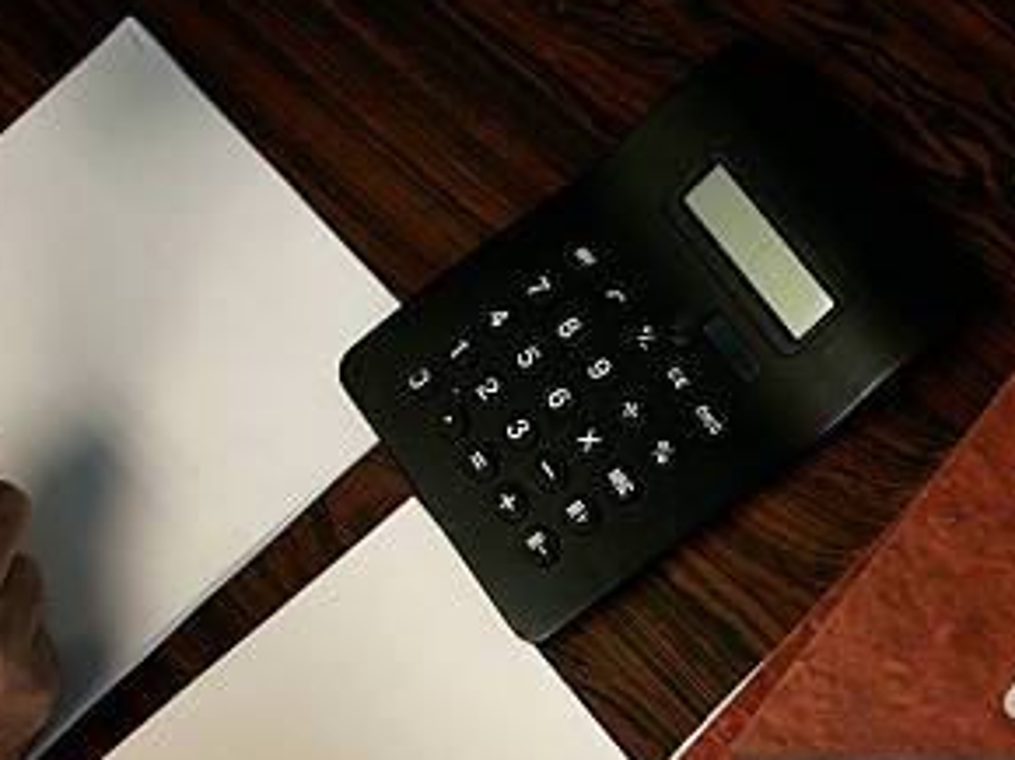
How much is the distance from the black calculator at pixel <652, 334> to the stack of white paper at pixel <71, 365>? Give it in inches. 8.8 inches
Next: overall length of the black calculator. Give it in inches. Around 7.8 inches long.
For a two-finger grasp, how wide is the black calculator? Give it in inches. 4.8 inches
Need depth of the stack of white paper at pixel <71, 365> from the camera. Give it in inches. Its depth is about 38.0 inches.
From this vantage point, how far off is the black calculator? Give it in inches. Depth: 35.2 inches.
